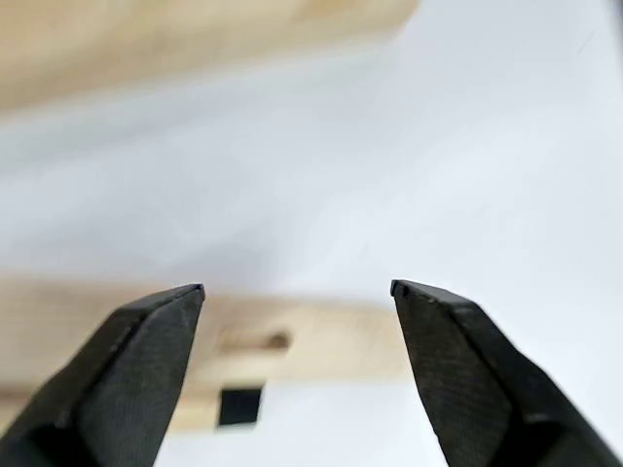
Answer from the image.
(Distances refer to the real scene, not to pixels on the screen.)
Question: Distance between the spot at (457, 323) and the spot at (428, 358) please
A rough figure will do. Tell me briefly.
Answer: Close to 0.02 m.

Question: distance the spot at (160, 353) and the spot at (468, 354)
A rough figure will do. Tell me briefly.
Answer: 0.07 m or so.

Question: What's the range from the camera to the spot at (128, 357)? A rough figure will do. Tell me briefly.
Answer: Close to 0.06 m.

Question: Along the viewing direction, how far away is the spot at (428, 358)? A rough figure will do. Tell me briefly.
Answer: I'd say 0.08 m.

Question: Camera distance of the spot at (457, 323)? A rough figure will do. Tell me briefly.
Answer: It's about 0.07 m away.

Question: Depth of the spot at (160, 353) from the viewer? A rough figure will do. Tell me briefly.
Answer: Depth: 0.07 m.

